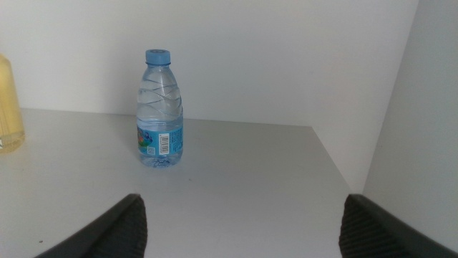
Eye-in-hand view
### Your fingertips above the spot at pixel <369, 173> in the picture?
no

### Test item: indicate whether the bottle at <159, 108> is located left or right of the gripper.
left

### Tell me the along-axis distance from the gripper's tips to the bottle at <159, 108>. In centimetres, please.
34.0

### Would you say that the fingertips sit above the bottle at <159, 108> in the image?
no

